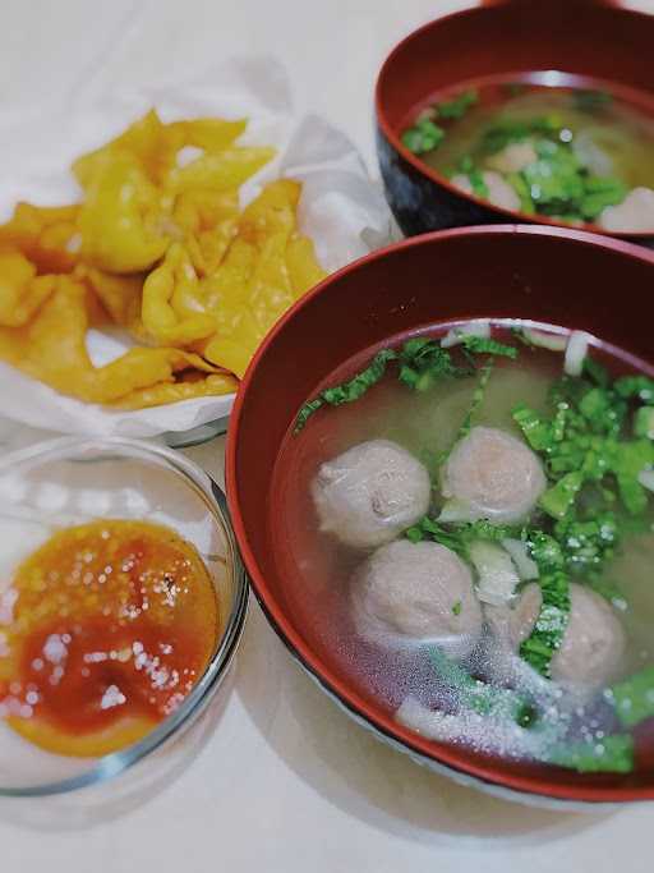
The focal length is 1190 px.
Would you say the chopped green onion seen at (348, 387) lies more than 150 mm from where the camera is? Reply YES or NO.
Answer: YES
What's the length of the vector from the sliced white onion seen at (493, 573) to the chopped green onion seen at (348, 387)?
Answer: 69 mm
Estimate depth: the meatball seen at (417, 596).
Answer: 286 mm
So how far away from us is point (519, 483) in this picture?
Answer: 307 mm
how far between the meatball seen at (417, 596) and point (567, 252)
Answer: 106 mm
Not the pixel distance, the real one: how far is point (519, 483) from point (19, 339)?
Answer: 146 mm
distance from camera to the sliced white onion seen at (493, 573)?
Answer: 297 mm
